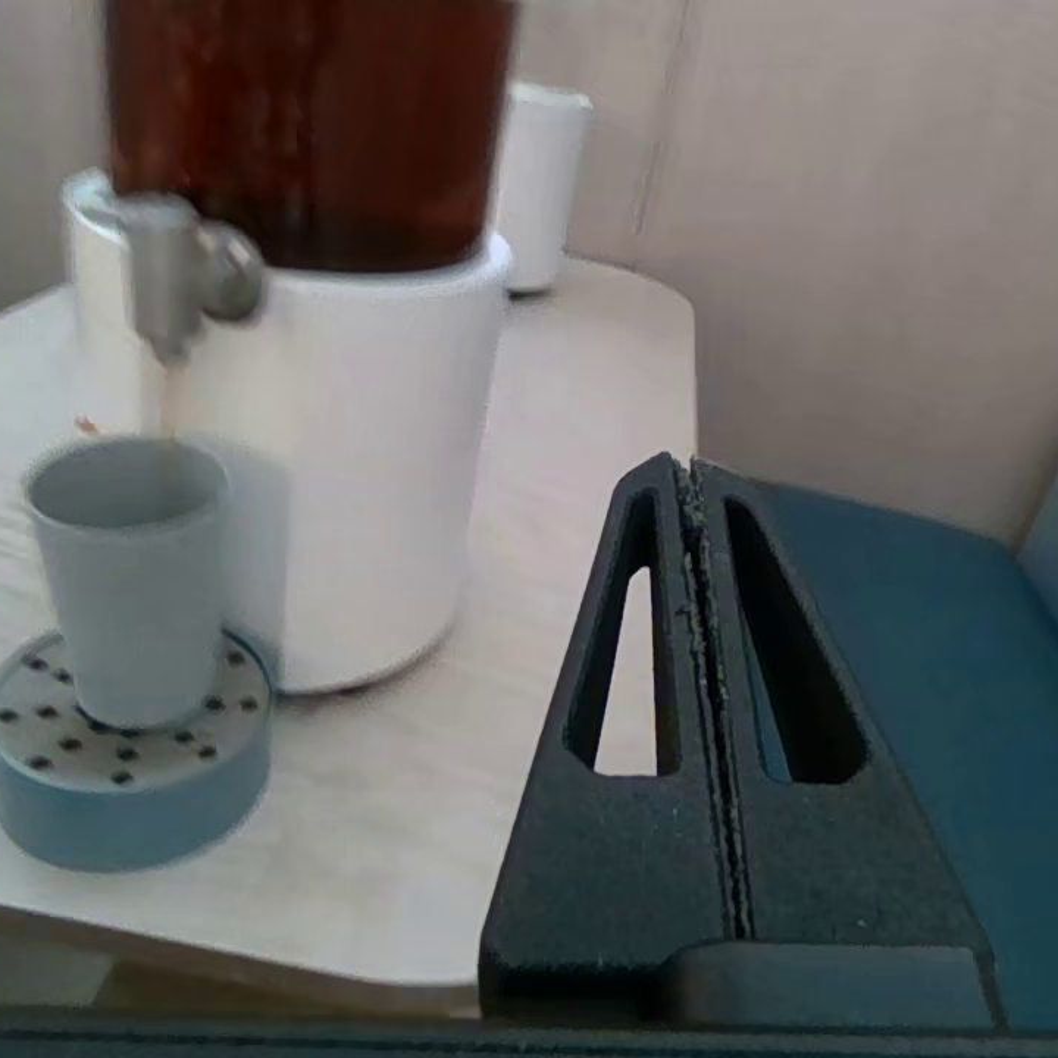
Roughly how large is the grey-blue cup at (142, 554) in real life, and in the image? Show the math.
Physical span ≈ 12.7 cm
Edges: (114, 438), (183, 719)
Span in the image = √((183 − 114)² + (719 − 438)²) = 289 px
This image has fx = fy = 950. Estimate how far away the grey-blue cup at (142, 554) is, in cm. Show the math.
Depth = focal length × physical span / span in the image = 950 × 12.7 / 289 = 41.7 cm
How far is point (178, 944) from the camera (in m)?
0.384
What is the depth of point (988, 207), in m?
1.325
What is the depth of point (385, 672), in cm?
52.5
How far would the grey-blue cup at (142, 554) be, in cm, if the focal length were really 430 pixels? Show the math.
Depth = focal length × physical span / span in the image = 430 × 12.7 / 289 = 18.9 cm
